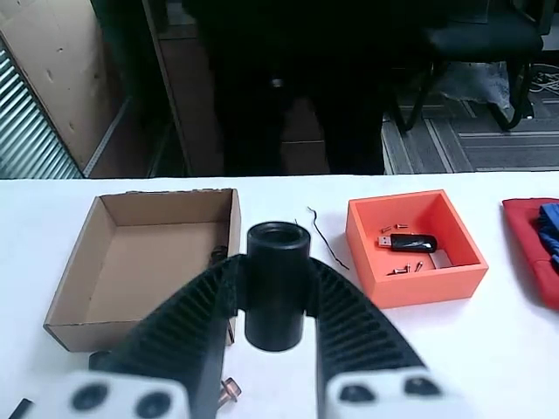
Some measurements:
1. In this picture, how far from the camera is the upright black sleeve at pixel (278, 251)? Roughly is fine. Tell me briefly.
The upright black sleeve at pixel (278, 251) appears at a camera distance of 14 cm.
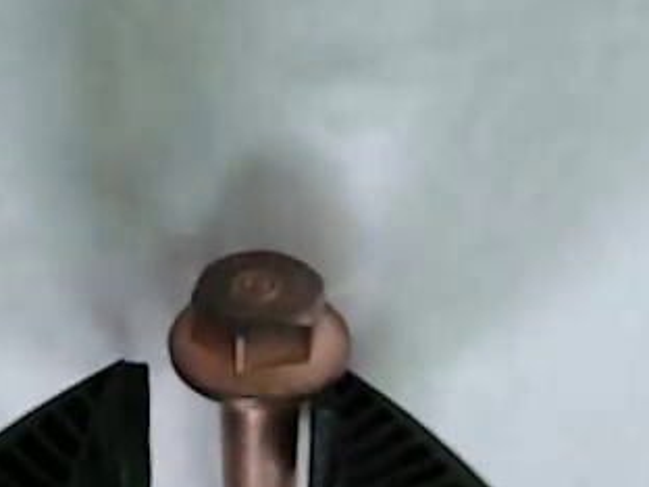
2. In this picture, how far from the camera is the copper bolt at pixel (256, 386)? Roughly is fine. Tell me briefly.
The copper bolt at pixel (256, 386) appears at a camera distance of 11 cm.
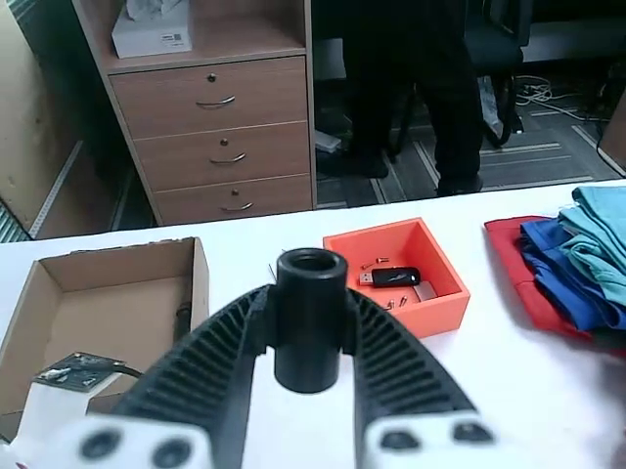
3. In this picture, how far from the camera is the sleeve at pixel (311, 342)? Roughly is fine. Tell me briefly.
The sleeve at pixel (311, 342) appears at a camera distance of 13 cm.
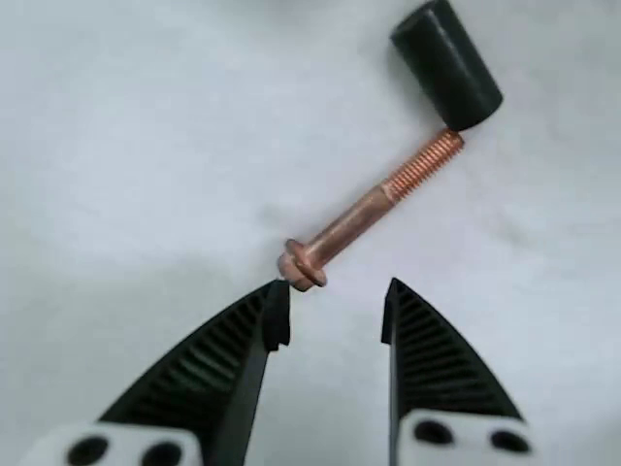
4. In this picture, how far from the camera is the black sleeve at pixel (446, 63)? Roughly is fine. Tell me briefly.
The black sleeve at pixel (446, 63) appears at a camera distance of 12 cm.
